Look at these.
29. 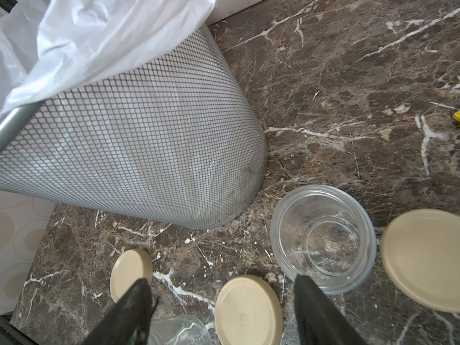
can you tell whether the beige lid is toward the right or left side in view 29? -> right
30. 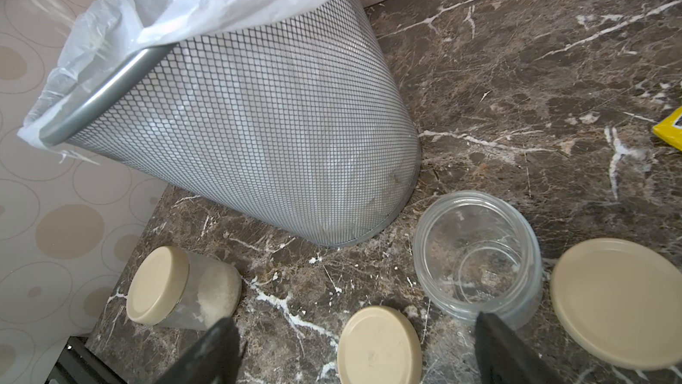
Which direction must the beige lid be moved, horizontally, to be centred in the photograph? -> right
